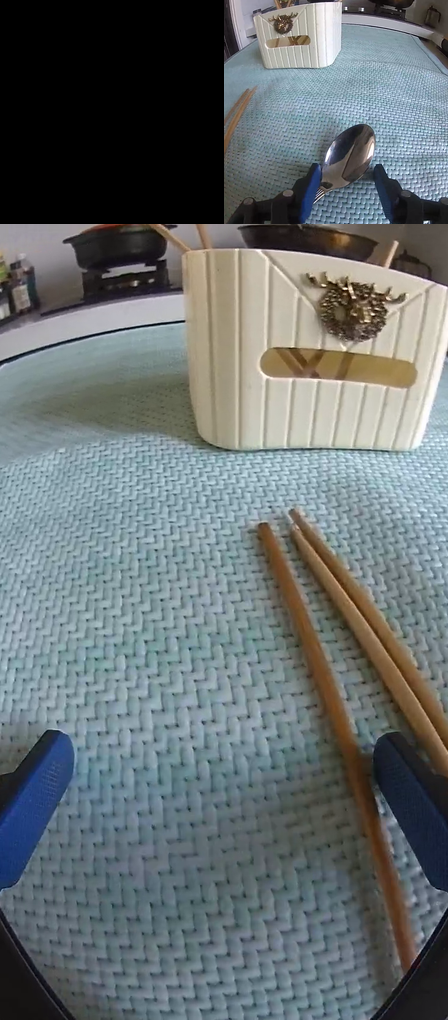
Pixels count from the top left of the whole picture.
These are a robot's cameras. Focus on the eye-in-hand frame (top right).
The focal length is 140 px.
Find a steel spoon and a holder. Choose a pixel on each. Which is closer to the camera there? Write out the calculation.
Steel spoon: pixel (351, 151), depth ≈ 11.2 cm
Holder: pixel (301, 39), depth ≈ 19.6 cm
Depths: 11.2 < 19.6
Closer to the camera: steel spoon
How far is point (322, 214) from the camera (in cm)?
10.0
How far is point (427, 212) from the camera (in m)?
0.061
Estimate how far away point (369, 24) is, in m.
0.495
